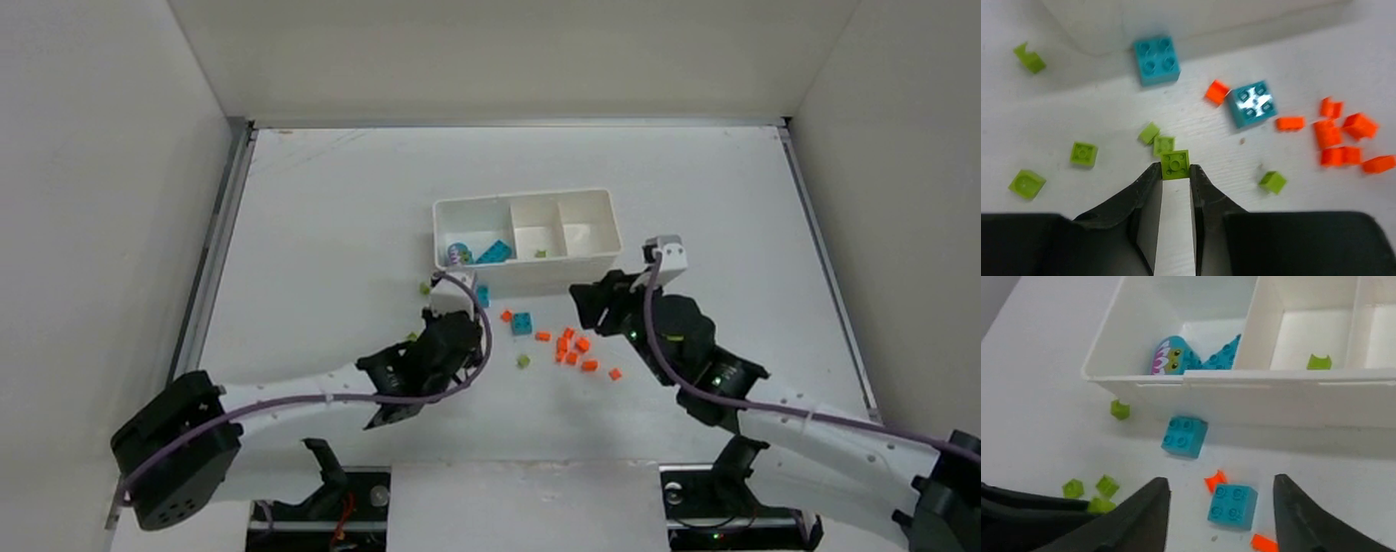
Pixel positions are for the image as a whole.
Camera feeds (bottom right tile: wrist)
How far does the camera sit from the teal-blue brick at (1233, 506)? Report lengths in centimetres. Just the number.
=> 31.6
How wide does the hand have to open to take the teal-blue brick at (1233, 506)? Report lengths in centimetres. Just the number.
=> 3.6
